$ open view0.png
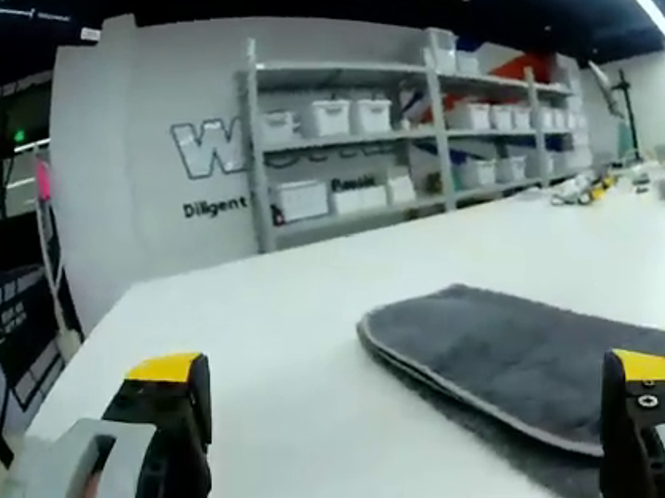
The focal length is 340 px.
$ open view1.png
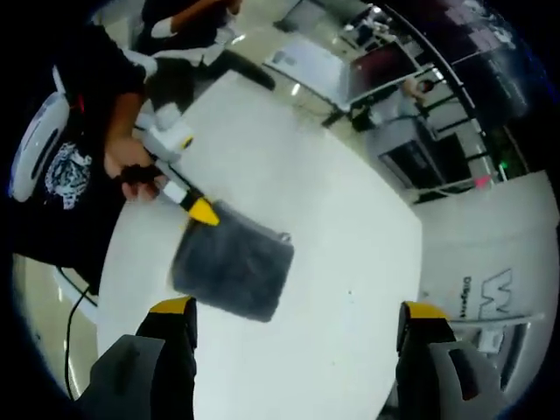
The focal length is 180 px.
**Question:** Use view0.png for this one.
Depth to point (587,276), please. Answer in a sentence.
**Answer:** The camera is separated from point (587,276) by 40.7 centimeters.

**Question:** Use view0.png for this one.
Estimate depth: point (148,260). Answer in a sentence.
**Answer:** From the lens, point (148,260) is about 274.5 centimeters away.

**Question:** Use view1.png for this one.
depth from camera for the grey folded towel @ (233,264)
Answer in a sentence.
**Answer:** From where the picture was taken, the grey folded towel @ (233,264) is about 29.2 centimeters away.

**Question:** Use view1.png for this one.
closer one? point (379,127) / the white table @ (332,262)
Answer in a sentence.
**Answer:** The nearer to the camera, of point (379,127) and the white table @ (332,262), is the white table @ (332,262).

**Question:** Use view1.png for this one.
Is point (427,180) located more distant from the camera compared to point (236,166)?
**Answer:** Yes.

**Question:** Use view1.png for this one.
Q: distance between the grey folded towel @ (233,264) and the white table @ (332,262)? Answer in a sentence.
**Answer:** Measured point to point, the grey folded towel @ (233,264) and the white table @ (332,262) are 27.5 centimeters apart.

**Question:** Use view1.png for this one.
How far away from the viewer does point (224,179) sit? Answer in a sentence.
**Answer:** The distance from the camera to point (224,179) is 35.7 centimeters.

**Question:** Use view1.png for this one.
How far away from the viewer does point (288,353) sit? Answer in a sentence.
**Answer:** Point (288,353) is at a depth of 35.1 centimeters.

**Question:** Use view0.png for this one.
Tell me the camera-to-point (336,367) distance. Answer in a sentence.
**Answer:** Point (336,367) sits 35.7 centimeters from the camera.

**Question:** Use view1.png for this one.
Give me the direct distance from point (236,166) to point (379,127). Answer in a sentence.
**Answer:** The vector from point (236,166) to point (379,127) has a length of 236.1 centimeters.

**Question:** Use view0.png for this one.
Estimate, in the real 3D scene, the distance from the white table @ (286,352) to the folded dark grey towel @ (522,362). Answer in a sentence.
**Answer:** Measured point to point, the white table @ (286,352) and the folded dark grey towel @ (522,362) are 27.5 centimeters apart.

